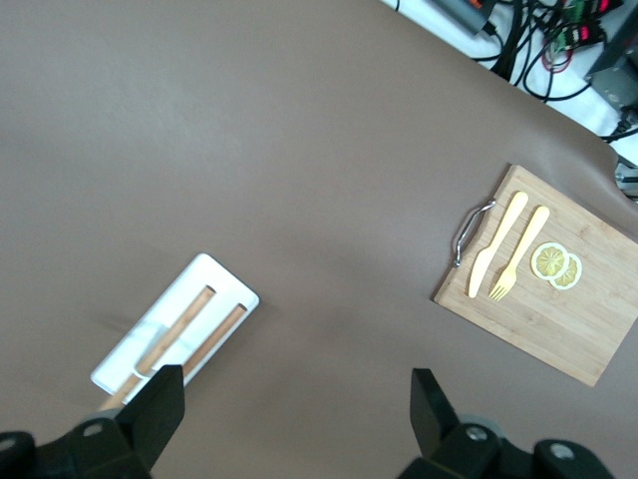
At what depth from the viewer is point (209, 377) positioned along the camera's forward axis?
1.842 feet

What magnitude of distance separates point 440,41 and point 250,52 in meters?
0.26

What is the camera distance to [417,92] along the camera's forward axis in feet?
1.78

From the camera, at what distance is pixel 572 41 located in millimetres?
563

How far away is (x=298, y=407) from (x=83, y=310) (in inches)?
13.26

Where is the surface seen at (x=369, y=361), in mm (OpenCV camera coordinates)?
(72, 181, 593)

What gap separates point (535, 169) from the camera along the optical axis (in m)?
0.58

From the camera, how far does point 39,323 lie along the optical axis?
1.700 ft

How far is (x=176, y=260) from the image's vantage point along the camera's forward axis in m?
0.53

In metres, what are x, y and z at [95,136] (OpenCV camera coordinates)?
(-0.293, -0.139, 0.494)

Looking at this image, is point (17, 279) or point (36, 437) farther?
point (36, 437)

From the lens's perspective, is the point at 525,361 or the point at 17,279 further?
the point at 525,361

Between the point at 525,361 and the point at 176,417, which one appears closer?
the point at 176,417

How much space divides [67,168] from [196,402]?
0.37 meters

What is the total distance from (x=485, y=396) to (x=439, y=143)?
0.41 meters

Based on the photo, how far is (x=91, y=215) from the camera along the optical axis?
508 mm

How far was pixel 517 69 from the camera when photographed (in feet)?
1.86
